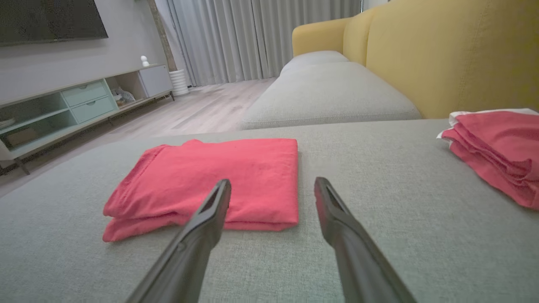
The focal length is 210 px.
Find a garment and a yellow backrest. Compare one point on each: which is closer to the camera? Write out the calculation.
Garment: pixel (163, 190), depth ≈ 22.3 cm
Yellow backrest: pixel (453, 47), depth ≈ 46.3 cm
Compare the depths: 22.3 < 46.3
Answer: garment
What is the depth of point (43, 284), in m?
0.196
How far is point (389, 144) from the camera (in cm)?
31.5
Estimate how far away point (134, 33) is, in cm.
261.3
